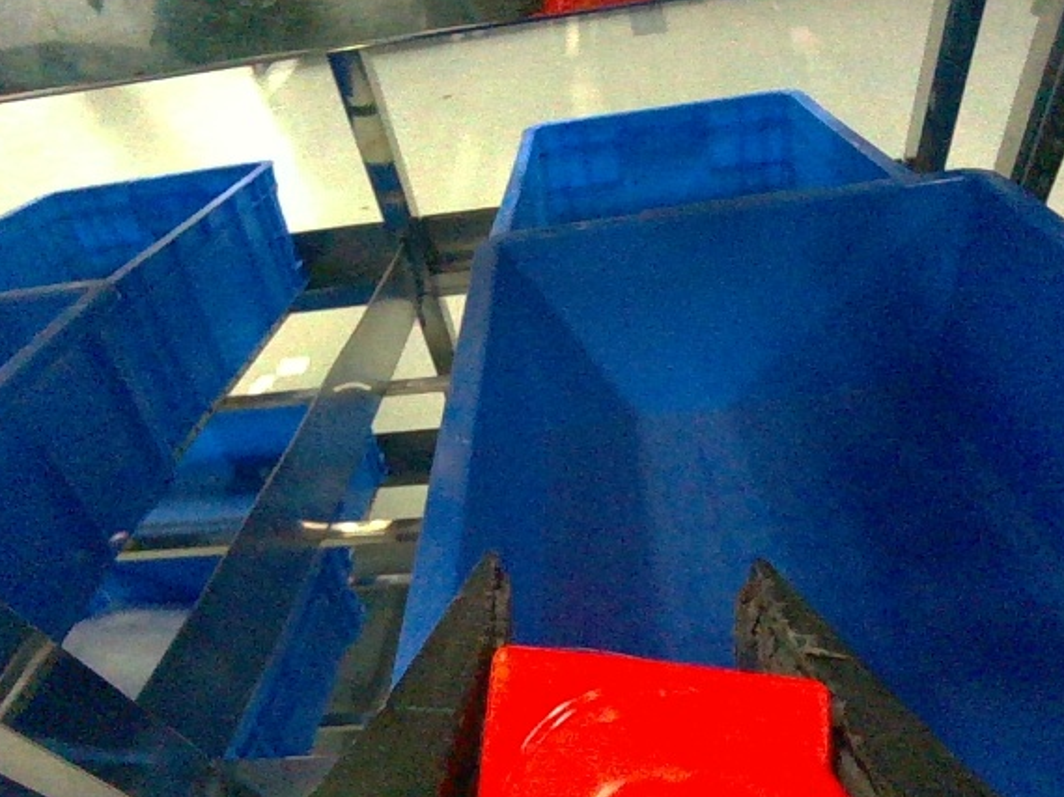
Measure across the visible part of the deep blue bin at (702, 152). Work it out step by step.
True size: about 32.8 cm
Edge pixels: (511, 178), (855, 133)
Apparent size = sqrt((855 - 511)^2 + (178 - 133)^2) = 347 px
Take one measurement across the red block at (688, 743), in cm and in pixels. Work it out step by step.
True size: about 3.1 cm
Edge pixels: (484, 743), (829, 743)
Apparent size = 829 - 484 = 345 px
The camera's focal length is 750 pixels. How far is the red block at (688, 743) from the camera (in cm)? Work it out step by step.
Distance = focal length * true size / apparent size = 750 * 3.1 / 345 = 6.7 cm
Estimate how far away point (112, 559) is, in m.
0.57
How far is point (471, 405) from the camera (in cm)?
36.4
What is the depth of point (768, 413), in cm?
59.1
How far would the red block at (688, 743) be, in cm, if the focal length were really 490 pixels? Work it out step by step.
Distance = focal length * true size / apparent size = 490 * 3.1 / 345 = 4.4 cm
